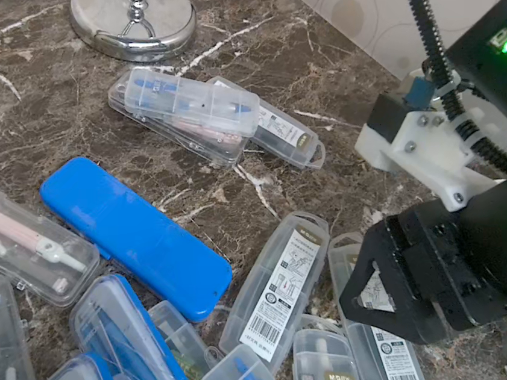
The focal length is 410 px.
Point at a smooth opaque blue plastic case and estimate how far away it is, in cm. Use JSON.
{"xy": [170, 261], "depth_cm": 29.6}
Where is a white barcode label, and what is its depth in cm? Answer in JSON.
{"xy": [275, 306], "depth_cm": 29.1}
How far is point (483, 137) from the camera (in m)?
0.226
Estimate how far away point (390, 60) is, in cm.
60.6
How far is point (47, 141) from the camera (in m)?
0.357
